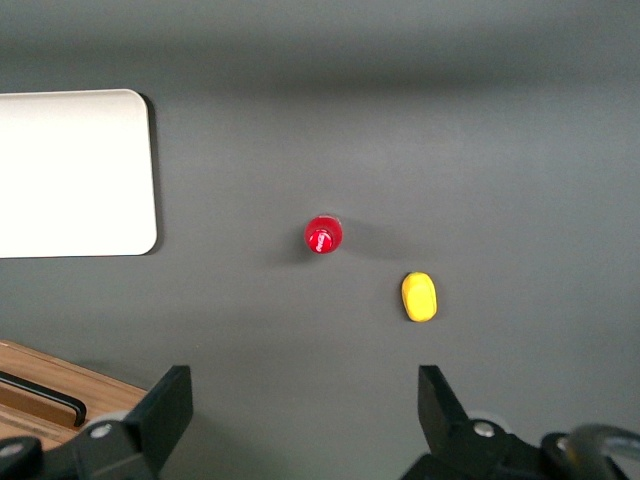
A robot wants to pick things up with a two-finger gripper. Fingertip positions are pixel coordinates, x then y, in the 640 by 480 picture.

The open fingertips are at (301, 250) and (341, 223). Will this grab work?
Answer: Yes

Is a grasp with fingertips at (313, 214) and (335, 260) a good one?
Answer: Yes

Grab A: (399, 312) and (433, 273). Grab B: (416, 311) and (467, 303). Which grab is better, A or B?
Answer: A

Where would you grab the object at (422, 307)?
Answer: [[395, 298], [438, 291]]

